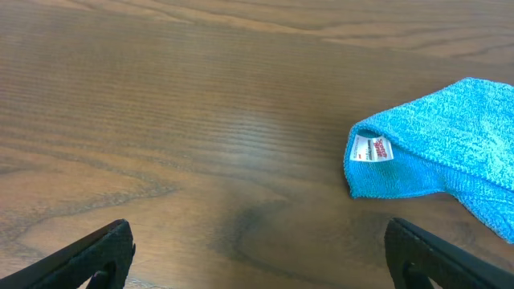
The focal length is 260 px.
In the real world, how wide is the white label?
1.9 cm.

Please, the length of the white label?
2.9 cm.

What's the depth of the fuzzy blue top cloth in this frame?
19.8 cm.

